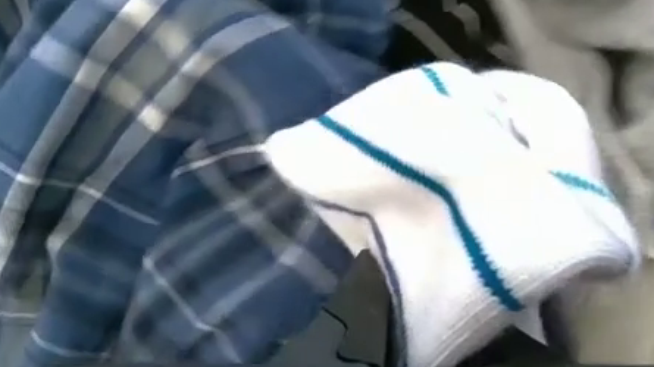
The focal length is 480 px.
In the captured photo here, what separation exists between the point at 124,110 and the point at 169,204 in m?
0.029

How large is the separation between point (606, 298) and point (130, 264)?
0.276m

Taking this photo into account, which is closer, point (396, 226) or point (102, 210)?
point (396, 226)

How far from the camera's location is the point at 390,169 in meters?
0.088

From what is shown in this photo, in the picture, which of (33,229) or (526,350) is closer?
(526,350)

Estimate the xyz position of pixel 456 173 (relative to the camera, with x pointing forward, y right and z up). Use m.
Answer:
(0.083, 0.023, 0.002)

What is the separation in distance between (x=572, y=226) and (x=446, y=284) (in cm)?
2.1

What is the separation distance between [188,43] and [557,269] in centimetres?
10.6

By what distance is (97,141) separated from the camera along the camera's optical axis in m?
0.135

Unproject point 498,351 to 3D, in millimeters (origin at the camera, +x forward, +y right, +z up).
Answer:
(60, 22, -22)

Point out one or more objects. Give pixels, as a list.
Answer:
- white sock (475, 212)

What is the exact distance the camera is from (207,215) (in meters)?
0.139

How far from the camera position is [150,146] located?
0.135 m

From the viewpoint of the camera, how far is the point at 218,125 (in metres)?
0.136

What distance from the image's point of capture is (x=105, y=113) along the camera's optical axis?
134mm

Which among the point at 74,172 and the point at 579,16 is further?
the point at 579,16

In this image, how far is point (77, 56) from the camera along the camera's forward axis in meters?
0.129

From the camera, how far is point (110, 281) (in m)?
0.139
